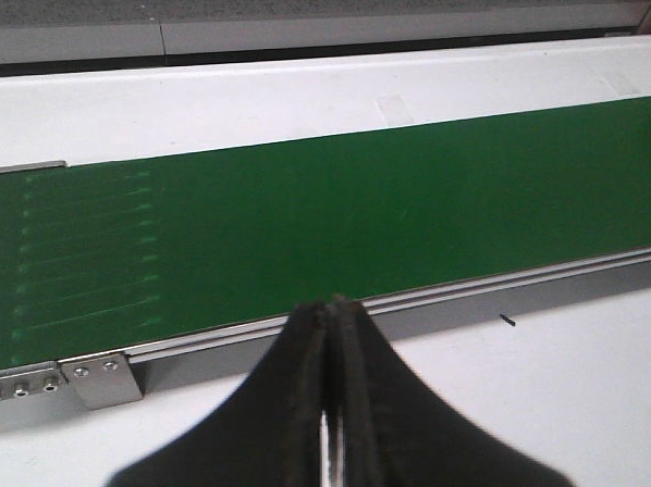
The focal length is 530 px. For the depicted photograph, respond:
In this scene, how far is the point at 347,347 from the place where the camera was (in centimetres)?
9.1

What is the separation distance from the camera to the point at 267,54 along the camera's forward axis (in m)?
0.582

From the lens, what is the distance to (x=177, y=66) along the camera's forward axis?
1.839 ft

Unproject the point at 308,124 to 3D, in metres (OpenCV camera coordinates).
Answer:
(-0.017, -0.119, 0.527)

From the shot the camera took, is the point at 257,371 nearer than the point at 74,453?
Yes

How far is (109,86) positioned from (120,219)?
23.8cm

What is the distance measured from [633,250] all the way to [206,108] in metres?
0.392

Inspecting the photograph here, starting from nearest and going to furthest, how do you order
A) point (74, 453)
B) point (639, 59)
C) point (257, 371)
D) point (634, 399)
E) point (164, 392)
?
point (257, 371) < point (74, 453) < point (164, 392) < point (634, 399) < point (639, 59)

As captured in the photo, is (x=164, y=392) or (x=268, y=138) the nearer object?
(x=164, y=392)

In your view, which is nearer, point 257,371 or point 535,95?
point 257,371

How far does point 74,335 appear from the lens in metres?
0.307

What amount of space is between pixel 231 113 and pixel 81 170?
0.184 metres

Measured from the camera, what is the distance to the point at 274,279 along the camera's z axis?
340 millimetres

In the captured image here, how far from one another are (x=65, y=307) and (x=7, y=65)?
0.343 metres

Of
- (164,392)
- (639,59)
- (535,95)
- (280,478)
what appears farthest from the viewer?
(639,59)

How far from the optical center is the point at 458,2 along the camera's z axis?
1.857 feet

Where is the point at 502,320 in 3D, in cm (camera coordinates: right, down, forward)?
(13.6, 5.9, 41.7)

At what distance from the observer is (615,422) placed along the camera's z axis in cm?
37.6

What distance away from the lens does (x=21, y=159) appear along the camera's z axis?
467 millimetres

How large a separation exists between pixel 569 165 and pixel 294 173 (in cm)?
21.8

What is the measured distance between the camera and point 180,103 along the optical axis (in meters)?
0.527

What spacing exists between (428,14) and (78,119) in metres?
0.382

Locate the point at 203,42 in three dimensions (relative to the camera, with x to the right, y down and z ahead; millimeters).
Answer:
(-129, -211, 553)
